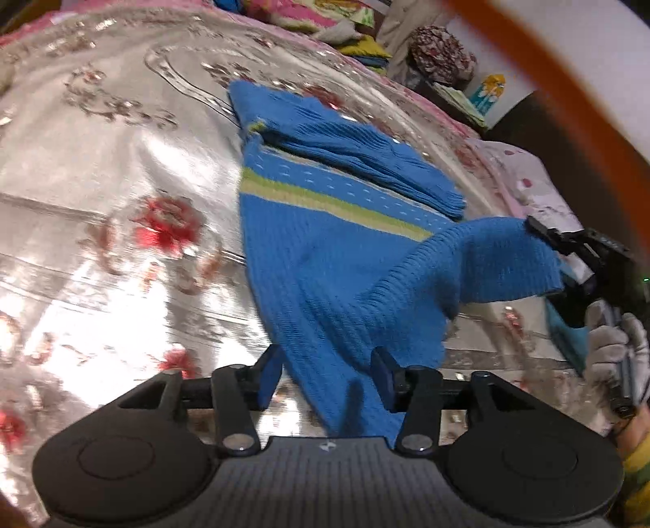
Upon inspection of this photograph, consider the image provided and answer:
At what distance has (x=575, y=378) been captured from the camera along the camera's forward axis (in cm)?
41.5

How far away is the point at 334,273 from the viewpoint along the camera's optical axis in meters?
0.22

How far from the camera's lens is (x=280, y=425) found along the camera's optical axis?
0.477 ft

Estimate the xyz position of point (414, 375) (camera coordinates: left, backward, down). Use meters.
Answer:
(-0.031, -0.101, 0.033)

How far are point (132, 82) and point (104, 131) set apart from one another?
11.5 cm

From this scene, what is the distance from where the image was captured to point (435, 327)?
0.23 m

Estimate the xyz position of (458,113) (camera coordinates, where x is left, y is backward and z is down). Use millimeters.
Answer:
(-724, -1372, -929)

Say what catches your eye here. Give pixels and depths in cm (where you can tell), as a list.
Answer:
- bed (102,171): 15.9 cm
- blue knit sweater (325,252): 22.6 cm
- light grey glove (614,345)

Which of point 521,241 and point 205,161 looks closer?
point 205,161

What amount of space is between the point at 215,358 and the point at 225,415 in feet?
0.28

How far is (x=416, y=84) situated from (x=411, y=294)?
2.08 metres

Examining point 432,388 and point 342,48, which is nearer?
point 432,388

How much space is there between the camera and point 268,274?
0.606 ft

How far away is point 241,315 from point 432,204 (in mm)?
298

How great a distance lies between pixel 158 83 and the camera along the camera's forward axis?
0.24 meters

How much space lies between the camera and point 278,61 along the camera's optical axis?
0.50 metres

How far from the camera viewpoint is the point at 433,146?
2.205 ft

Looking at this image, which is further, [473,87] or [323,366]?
[473,87]
